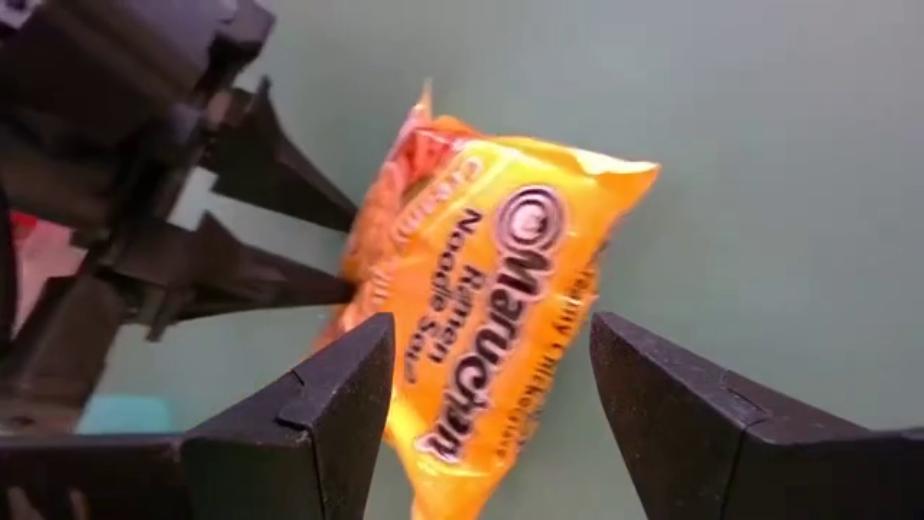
Q1. Hey, is the packet located at x=491, y=275 within 3 cm of your fingertips right now? True or false?
A1. False

